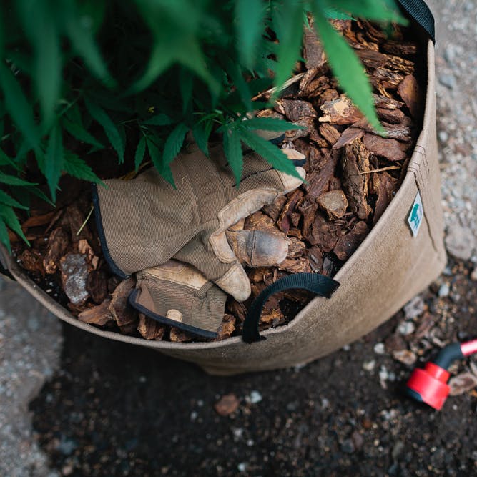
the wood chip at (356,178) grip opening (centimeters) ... 2.5
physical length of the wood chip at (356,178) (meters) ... 0.084
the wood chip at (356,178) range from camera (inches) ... 35.6
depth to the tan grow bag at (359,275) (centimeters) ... 89.2
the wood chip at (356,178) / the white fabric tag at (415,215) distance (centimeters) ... 8.0
